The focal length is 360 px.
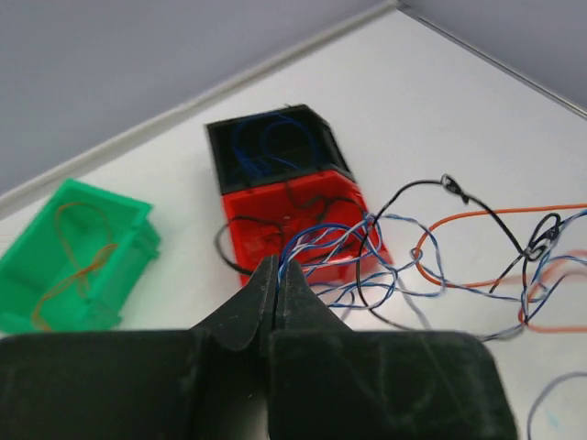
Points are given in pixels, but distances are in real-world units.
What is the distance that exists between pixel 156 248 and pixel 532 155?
56.7 cm

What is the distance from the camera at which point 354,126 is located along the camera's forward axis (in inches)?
22.79

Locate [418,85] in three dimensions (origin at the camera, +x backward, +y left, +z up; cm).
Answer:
(-62.8, -21.6, 24.6)

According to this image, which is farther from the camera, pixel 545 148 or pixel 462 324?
pixel 545 148

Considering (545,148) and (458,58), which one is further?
(458,58)

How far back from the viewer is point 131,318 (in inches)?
16.70

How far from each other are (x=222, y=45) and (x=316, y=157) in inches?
10.16

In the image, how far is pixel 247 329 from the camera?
3.01 inches

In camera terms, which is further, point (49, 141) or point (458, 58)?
point (458, 58)

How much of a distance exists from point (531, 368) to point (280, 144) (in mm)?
413

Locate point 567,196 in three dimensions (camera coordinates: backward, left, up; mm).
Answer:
(-510, -390, 41)

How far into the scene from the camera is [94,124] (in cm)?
53.8

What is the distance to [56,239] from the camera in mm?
431

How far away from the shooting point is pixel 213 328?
0.076 m

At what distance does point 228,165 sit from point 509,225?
385mm

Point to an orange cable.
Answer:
[469,214]

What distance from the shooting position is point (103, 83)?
1.657 ft

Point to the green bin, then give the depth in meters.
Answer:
(78, 252), 0.458 meters

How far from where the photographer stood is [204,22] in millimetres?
540
